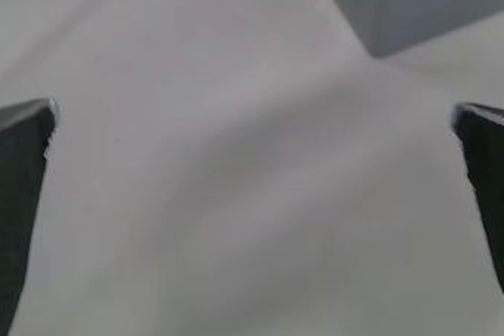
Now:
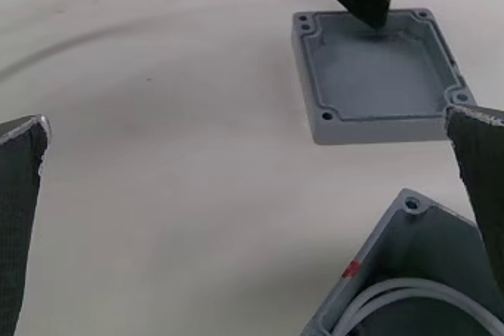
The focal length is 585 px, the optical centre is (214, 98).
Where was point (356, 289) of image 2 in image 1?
moved
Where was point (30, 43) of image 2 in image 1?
out of view
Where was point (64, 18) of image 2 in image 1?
out of view
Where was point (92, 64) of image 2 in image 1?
out of view
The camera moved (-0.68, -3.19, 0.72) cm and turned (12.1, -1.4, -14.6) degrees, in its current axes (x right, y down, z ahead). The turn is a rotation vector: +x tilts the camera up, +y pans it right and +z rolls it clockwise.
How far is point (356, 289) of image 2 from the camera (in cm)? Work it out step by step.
Same point in image 1: it moved, so can't triangulate
Depth by eye ≈ 18.5 cm
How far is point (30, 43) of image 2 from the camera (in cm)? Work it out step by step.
Same point in image 1: out of view, so can't triangulate
Depth by eye ≈ 29.2 cm
